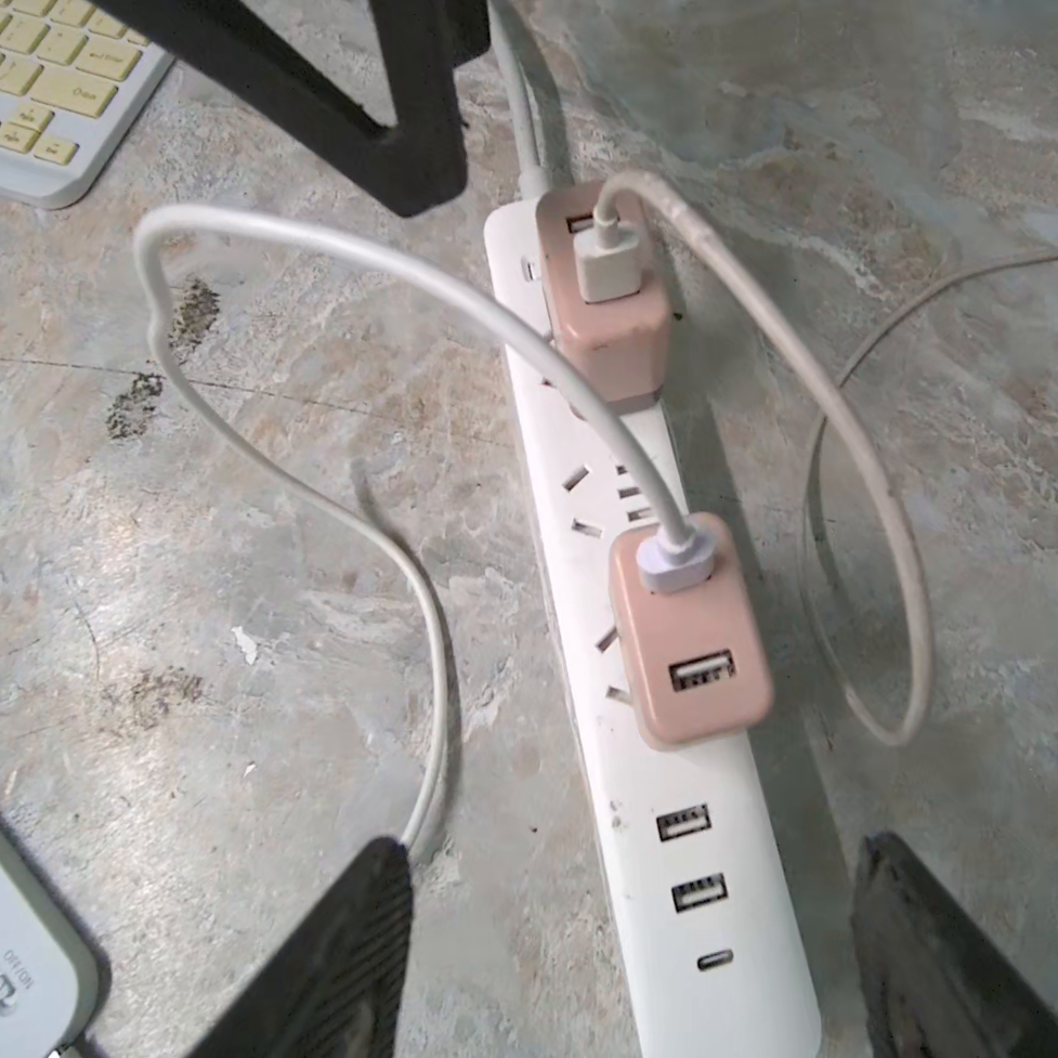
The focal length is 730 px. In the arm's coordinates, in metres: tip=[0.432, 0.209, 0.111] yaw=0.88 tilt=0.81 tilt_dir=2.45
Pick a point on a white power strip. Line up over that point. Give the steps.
White power strip: pixel (693, 869)
Where the gripper would land: (619, 821)
Offset right in the image ≈ 0.017 m
Offset up in the image ≈ -0.009 m
Image right, in the arm's axes = (cos(yaw), sin(yaw)) = (cos(0.88), sin(0.88)) = (0.637, 0.771)
Image up, in the arm's axes = (-sin(yaw), cos(yaw)) = (-0.771, 0.637)
Move = offset right × image right + offset up × image up = 0.017 × (0.637, 0.771) + (-0.009) × (-0.771, 0.637) = (0.018, 0.007) m
Target = tip + move = (0.432, 0.209) + (0.018, 0.007) = (0.450, 0.216) m
Distance to move = √(0.018² + 0.007²) = 0.019 m
Lined up before the move (within 0.02 m)? 0.019 < 0.02, so yes
